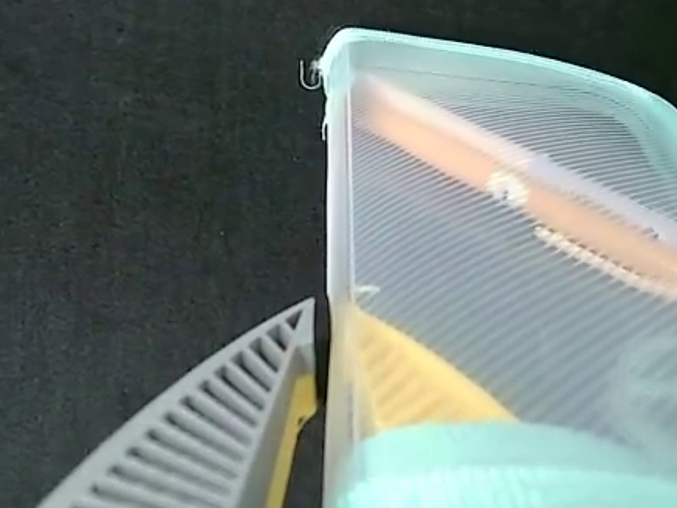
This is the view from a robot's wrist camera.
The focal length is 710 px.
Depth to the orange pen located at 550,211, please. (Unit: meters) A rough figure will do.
0.20 meters
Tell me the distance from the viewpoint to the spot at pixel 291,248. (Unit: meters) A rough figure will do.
0.26 meters
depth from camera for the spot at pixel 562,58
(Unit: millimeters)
244 millimeters
